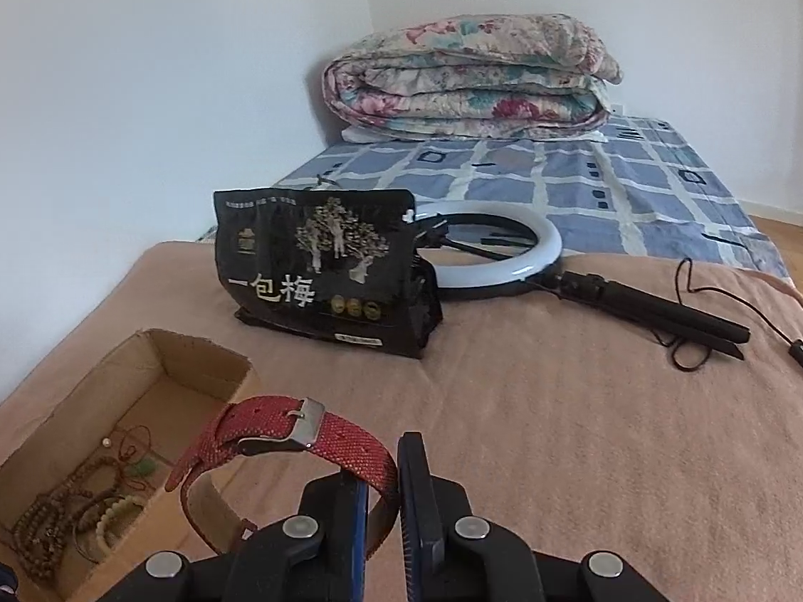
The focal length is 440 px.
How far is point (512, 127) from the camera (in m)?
0.98
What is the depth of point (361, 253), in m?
0.38
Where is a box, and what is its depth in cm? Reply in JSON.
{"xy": [86, 395], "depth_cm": 34.8}
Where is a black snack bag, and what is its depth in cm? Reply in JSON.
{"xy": [324, 270], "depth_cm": 40.6}
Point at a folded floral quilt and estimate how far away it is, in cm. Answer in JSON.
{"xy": [471, 78], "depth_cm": 92.1}
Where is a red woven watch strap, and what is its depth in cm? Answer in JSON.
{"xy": [281, 429], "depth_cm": 9.9}
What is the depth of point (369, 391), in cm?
37.6
